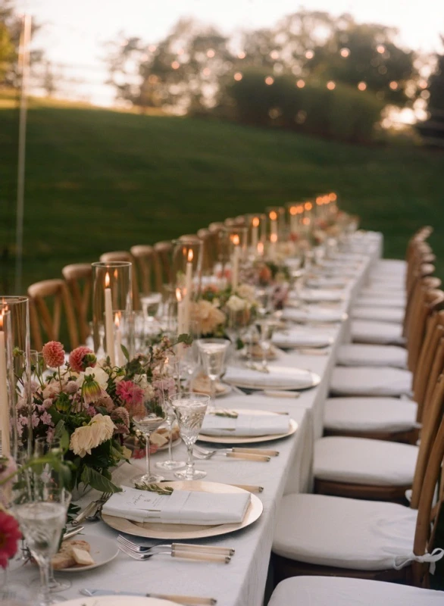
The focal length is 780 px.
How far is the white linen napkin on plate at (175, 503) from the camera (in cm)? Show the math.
Opposite edges: (104, 503), (246, 509)
Real span ≈ 27.8 cm
Span in pixels = √((246 - 104)² + (509 - 503)²) = 142 px
Depth = focal length · real span / span in pixels = 780 · 27.8 / 142 = 152.7 cm
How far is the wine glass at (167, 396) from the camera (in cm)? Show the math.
Opposite edges: (173, 354), (170, 471)
Real span ≈ 27.1 cm
Span in pixels = √((173 - 170)² + (471 - 354)²) = 117 px
Depth = focal length · real span / span in pixels = 780 · 27.1 / 117 = 180.7 cm
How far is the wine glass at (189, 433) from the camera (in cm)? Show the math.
Opposite edges: (191, 394), (187, 480)
Real span ≈ 18.6 cm
Span in pixels = √((191 - 187)² + (480 - 394)²) = 86 px
Depth = focal length · real span / span in pixels = 780 · 18.6 / 86 = 168.7 cm
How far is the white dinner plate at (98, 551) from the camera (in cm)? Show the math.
Opposite edges: (59, 571), (115, 538)
Real span ≈ 11.6 cm
Span in pixels = √((115 - 59)² + (571 - 538)²) = 65 px
Depth = focal length · real span / span in pixels = 780 · 11.6 / 65 = 139.2 cm
